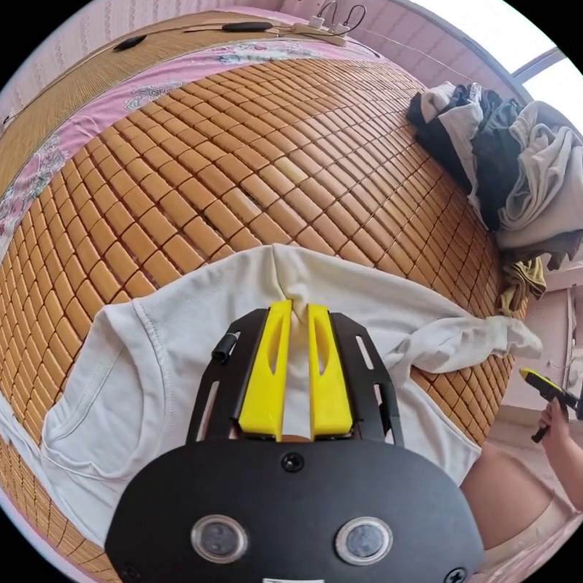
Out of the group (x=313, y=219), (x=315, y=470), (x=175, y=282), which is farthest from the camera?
(x=313, y=219)

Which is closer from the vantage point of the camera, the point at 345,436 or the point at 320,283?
the point at 345,436

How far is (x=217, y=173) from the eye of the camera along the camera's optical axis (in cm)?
19.6

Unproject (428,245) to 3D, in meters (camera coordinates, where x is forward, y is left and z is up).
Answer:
(0.251, -0.196, 0.069)

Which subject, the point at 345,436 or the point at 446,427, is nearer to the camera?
the point at 345,436

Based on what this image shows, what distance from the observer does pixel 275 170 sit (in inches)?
8.38

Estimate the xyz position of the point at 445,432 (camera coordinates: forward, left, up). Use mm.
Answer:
(195, -220, -201)

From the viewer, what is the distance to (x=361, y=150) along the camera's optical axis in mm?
258

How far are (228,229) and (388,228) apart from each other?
190mm

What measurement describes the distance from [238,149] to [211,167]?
43 millimetres

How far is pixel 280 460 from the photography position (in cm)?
4.4

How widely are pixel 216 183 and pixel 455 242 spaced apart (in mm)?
366

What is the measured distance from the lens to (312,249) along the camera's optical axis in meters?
0.203

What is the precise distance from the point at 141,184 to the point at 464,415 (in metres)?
0.556

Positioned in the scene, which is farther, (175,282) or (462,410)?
(462,410)

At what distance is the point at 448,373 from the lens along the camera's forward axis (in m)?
0.221

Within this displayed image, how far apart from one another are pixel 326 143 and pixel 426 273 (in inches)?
8.91

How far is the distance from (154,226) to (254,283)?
0.117 metres

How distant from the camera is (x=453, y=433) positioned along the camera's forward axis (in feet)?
0.650

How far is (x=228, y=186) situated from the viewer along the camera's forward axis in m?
0.196

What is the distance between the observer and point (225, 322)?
0.559 feet

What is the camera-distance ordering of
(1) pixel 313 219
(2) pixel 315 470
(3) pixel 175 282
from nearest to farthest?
(2) pixel 315 470 < (3) pixel 175 282 < (1) pixel 313 219

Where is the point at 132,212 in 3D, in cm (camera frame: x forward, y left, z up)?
(16.7, 16.6, 8.3)
